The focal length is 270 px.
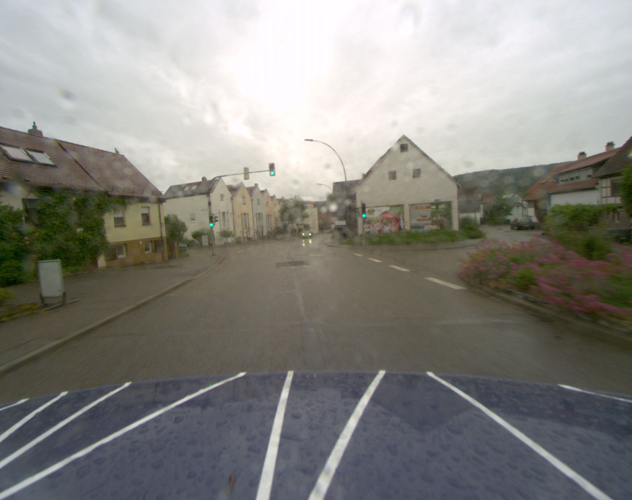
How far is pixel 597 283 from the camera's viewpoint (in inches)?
163

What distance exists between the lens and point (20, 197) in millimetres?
10217

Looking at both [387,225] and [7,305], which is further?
[387,225]

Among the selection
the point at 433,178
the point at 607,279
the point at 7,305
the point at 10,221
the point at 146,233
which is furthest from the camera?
the point at 433,178

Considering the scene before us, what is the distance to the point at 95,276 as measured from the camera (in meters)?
11.6

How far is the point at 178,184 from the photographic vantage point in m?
42.0

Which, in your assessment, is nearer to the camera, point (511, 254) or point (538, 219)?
point (511, 254)

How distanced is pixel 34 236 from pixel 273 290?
11.3 metres

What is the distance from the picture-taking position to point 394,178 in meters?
25.1

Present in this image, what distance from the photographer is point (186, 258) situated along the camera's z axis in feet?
66.2

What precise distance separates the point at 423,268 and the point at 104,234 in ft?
52.1

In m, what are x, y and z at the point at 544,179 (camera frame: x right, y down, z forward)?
(31.12, -9.79, 40.08)

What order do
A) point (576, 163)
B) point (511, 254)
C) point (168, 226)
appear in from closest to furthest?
1. point (511, 254)
2. point (168, 226)
3. point (576, 163)

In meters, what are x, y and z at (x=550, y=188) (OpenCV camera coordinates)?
(27.83, -7.47, 34.98)

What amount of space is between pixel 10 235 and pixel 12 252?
3.65ft

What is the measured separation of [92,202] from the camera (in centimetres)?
1300

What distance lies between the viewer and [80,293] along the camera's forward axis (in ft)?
25.7

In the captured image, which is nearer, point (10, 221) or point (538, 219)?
point (10, 221)

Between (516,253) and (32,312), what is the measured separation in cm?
1246

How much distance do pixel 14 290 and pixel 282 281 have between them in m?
9.52

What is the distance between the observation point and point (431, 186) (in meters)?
25.1

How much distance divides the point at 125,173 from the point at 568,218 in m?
34.5

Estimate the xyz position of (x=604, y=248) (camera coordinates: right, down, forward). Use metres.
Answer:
(6.05, -0.05, 6.36)
